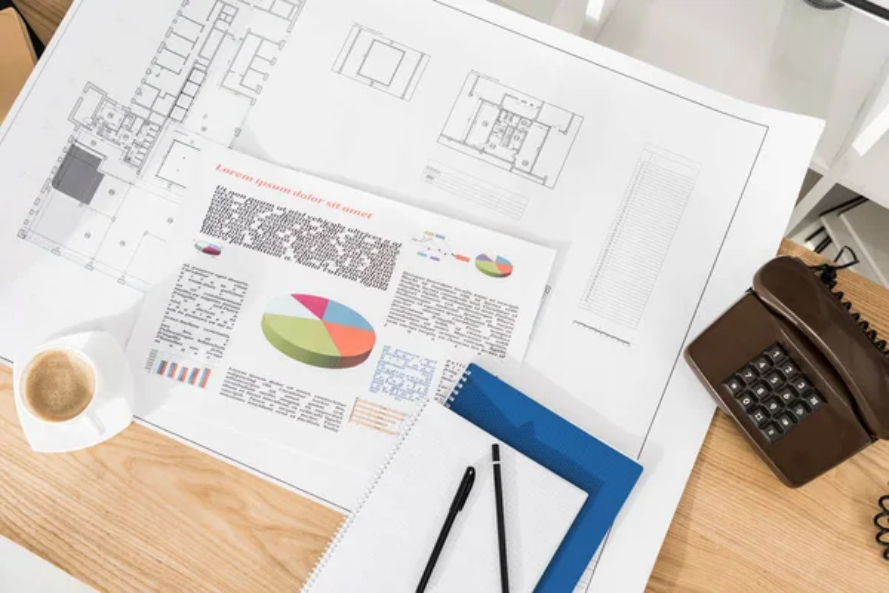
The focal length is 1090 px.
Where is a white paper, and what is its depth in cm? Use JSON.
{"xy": [320, 317], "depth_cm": 82.5}
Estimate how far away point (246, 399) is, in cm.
82.1
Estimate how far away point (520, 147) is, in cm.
86.1
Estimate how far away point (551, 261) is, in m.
0.836
